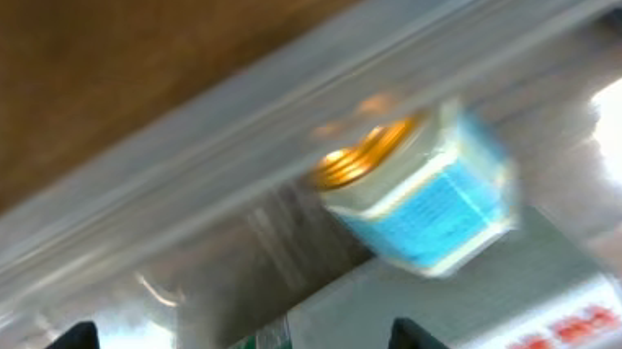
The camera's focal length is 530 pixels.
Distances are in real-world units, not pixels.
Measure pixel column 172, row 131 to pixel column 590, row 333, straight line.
Roughly 12.5cm in a straight line.
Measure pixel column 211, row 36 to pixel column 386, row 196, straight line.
Roughly 7.0cm in a straight line.
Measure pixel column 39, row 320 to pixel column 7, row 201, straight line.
Roughly 4.8cm in a straight line.
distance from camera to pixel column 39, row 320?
It's roughly 18.3cm from the lens.
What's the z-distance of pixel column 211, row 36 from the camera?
Close to 15.3cm.
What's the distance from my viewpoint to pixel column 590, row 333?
13.8cm.
